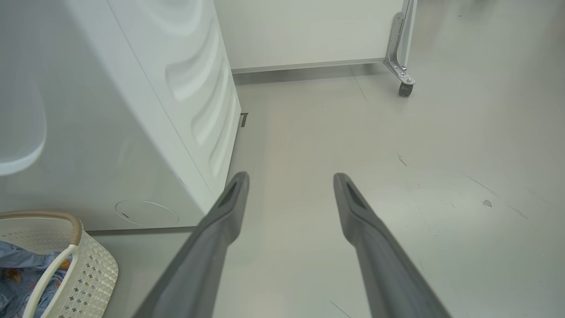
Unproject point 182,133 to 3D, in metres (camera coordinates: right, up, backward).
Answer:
(-0.158, 0.038, -0.360)

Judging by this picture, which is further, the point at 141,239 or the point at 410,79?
the point at 410,79

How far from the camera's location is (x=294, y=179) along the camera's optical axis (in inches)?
22.25

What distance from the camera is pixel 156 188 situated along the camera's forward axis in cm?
35.9

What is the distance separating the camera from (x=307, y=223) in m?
0.48

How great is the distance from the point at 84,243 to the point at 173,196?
158mm

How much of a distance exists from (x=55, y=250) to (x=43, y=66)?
1.434ft

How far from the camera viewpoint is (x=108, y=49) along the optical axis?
0.22m

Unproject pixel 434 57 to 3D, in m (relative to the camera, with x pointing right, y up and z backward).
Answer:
(0.753, 0.472, -1.004)

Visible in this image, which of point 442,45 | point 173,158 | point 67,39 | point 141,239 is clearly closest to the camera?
point 67,39

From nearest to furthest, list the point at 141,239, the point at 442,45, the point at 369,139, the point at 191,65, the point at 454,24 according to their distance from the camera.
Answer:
the point at 191,65, the point at 141,239, the point at 369,139, the point at 442,45, the point at 454,24

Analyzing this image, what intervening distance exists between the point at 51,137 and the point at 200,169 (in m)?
0.21

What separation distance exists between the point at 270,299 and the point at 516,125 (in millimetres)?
891

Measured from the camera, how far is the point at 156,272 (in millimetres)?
426

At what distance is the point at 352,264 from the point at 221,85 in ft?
1.69

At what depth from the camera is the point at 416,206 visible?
1.592 ft

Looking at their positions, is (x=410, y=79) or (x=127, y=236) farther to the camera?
(x=410, y=79)

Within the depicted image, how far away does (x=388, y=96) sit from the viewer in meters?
0.80

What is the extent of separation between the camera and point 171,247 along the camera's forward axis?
0.46m

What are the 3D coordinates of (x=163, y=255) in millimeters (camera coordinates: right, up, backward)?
(-241, -209, -451)

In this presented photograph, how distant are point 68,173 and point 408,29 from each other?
1.06m

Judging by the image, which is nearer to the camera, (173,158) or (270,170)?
(173,158)

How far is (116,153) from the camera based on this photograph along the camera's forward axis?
300 millimetres
